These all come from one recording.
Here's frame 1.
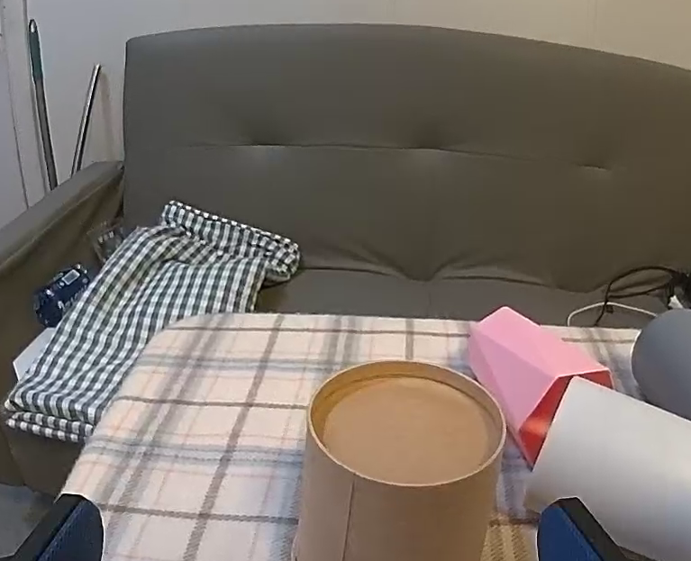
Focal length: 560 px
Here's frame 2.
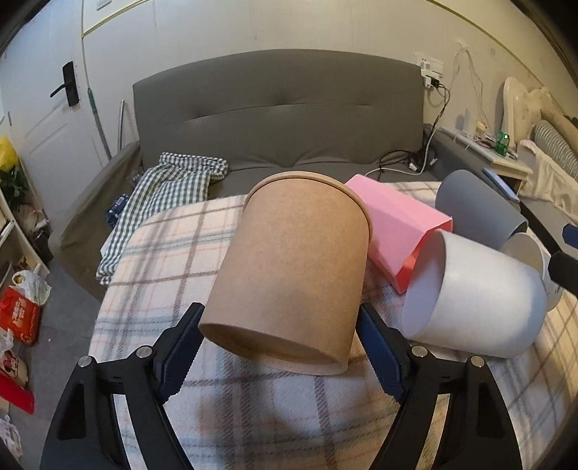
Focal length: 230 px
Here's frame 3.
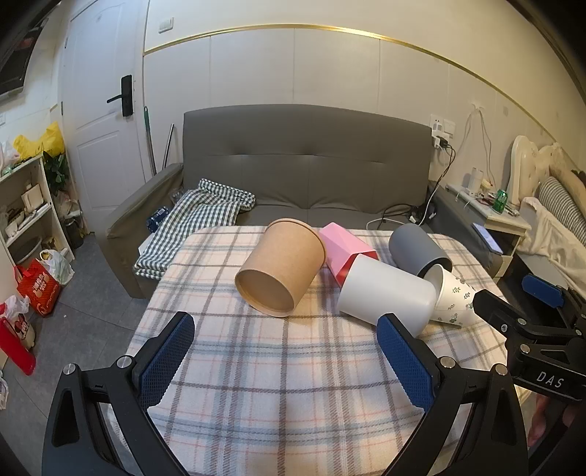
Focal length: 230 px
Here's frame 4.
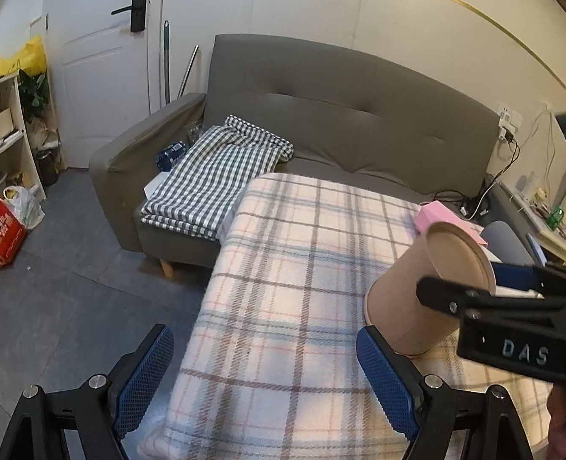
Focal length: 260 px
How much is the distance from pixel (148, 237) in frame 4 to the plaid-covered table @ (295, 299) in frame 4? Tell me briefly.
Best guess: 22.4in.
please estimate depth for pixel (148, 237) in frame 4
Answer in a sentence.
It's about 25.3in away.
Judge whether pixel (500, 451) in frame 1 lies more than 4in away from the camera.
Yep
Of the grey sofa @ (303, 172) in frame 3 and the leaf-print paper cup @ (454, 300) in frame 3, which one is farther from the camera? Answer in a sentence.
The grey sofa is further.
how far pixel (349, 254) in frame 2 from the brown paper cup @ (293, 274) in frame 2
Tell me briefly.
About 1.3in, straight-line.
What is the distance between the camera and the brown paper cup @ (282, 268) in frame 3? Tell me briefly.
Maybe 8.8in.
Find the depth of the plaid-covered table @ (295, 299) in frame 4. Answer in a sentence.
Its depth is about 8.5in.
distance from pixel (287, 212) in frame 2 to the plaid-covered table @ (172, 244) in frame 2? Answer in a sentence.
That's roughly 6.2in.
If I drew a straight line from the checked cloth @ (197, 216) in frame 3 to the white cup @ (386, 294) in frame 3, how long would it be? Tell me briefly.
Somewhere around 27.8in.
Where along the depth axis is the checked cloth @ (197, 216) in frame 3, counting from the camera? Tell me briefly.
Estimated at 29.8in.
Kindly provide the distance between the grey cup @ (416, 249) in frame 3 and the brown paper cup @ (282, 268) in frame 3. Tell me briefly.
7.6in
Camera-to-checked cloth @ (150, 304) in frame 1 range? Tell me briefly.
Roughly 30.1in from the viewpoint.
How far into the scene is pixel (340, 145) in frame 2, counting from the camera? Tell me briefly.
Roughly 31.0in from the viewpoint.
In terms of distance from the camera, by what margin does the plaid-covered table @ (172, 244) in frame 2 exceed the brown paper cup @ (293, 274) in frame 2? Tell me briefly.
Around 4.8in, I think.
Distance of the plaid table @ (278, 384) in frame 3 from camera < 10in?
Yep
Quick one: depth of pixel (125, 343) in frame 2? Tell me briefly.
Close to 4.9in.
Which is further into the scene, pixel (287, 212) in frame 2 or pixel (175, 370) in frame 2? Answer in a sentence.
Pixel (287, 212) in frame 2 is more distant.
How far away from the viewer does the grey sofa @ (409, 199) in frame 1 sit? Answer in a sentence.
The camera is 38.4in from the grey sofa @ (409, 199) in frame 1.
